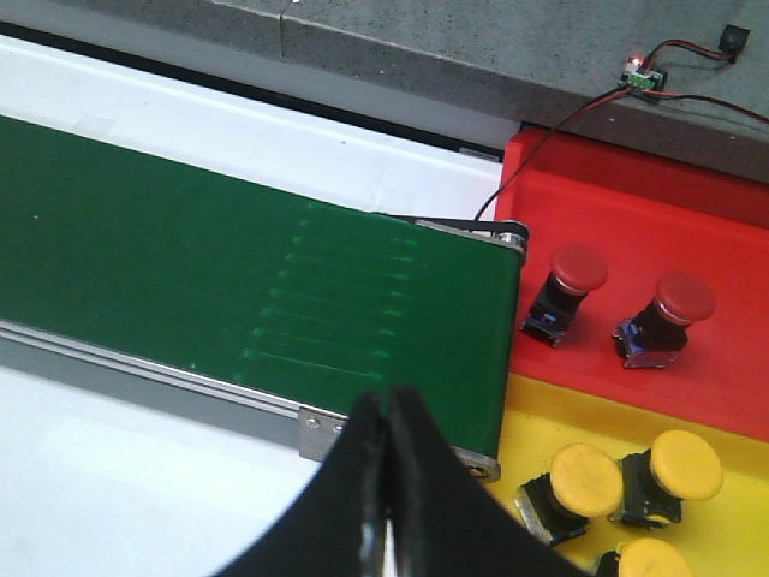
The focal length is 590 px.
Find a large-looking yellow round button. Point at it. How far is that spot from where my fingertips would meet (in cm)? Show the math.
Where the fingertips would meet: pixel (395, 437), depth ≈ 11.7 cm
Large-looking yellow round button: pixel (585, 480), depth ≈ 30.5 cm
Forward = object depth - fingertip depth = 30.5 - 11.7 = 18.8 cm
Right of the fingertips ≈ 10.2 cm
Down from the fingertips ≈ 7.3 cm
Distance = √(forward² + right² + down²) = √(18.8² + 10.2² + 7.3²) = 22.6 cm
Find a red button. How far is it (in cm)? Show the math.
Position in the image: (578, 265)
Edges: (558, 246), (599, 287)
Size in the image = √((599 - 558)² + (287 - 246)²) = 58 px
True size ≈ 3.7 cm
Distance = focal length × true size / size in the image = 590 × 3.7 / 58 = 37.6 cm
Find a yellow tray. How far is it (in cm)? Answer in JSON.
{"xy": [722, 535], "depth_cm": 37.3}
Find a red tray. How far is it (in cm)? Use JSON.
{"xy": [578, 195], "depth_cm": 53.9}
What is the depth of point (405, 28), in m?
0.501
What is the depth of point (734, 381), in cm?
43.8
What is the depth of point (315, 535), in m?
0.068
